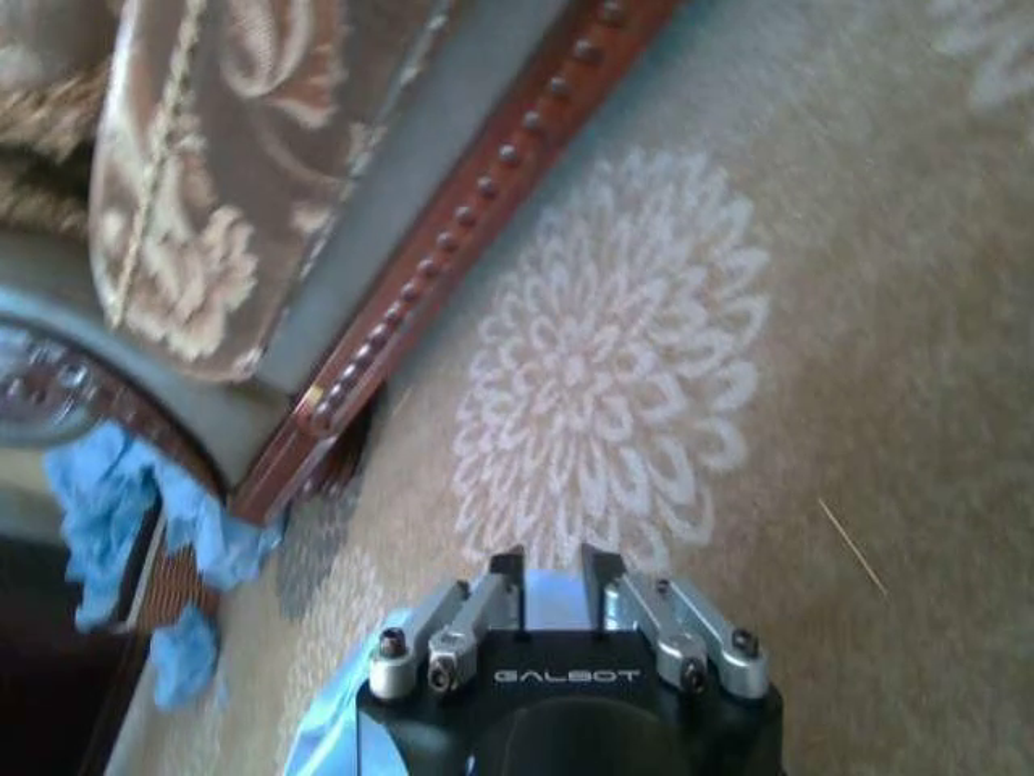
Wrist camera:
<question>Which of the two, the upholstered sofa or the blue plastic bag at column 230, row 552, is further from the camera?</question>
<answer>The blue plastic bag is the more distant one.</answer>
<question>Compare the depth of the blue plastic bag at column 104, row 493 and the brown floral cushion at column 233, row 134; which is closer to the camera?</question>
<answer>Looks like the brown floral cushion.</answer>
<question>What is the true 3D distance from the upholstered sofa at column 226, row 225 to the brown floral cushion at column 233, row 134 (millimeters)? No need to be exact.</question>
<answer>Around 76 mm, point to point.</answer>
